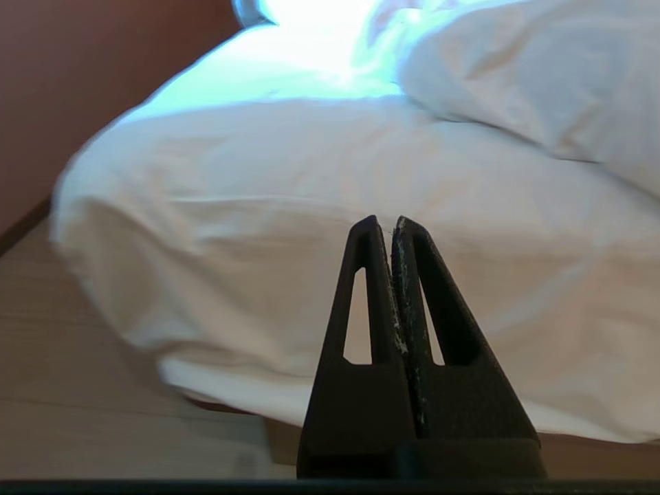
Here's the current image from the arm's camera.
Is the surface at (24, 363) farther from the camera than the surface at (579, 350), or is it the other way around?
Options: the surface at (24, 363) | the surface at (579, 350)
the surface at (24, 363)

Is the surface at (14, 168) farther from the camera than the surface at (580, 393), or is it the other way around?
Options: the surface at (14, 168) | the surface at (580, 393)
the surface at (14, 168)

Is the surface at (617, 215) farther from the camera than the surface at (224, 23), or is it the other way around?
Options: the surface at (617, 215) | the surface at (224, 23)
the surface at (224, 23)

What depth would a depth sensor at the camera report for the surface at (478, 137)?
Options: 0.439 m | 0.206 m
0.439 m

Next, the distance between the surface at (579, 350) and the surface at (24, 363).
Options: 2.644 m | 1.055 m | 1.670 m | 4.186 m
1.055 m

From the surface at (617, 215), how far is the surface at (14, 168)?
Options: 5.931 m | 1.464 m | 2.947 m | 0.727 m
1.464 m

